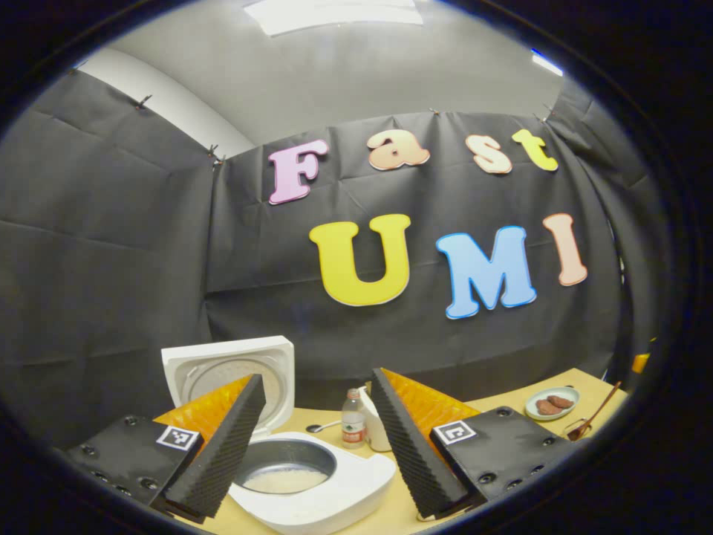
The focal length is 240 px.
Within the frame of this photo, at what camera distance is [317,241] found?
0.868 metres

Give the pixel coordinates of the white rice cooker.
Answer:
(329, 498)

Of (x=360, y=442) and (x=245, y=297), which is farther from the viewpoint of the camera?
(x=245, y=297)

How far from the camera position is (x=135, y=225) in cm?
56.5

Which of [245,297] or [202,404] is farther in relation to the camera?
[245,297]

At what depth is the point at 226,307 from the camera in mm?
879

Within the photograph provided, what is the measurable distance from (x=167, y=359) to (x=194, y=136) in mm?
2328

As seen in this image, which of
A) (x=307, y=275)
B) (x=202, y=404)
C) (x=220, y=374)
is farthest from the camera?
(x=307, y=275)

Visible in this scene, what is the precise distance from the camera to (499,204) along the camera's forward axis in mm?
776

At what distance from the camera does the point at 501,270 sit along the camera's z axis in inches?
28.86

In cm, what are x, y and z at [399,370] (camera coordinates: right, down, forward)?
(16.1, 39.3, 73.4)

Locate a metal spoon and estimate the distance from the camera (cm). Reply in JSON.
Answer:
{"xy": [319, 428], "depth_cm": 65.8}

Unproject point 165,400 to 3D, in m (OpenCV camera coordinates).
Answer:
(-0.656, 0.555, 0.515)

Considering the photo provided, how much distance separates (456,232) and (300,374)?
2.669 feet

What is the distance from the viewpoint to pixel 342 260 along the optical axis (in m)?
0.840

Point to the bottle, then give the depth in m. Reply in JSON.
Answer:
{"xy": [353, 426], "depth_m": 0.519}

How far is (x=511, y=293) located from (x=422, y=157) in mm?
679

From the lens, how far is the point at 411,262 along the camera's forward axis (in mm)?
800

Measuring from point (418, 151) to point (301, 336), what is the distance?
961 mm

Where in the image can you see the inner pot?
(285, 464)

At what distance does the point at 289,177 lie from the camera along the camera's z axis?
3.261 ft
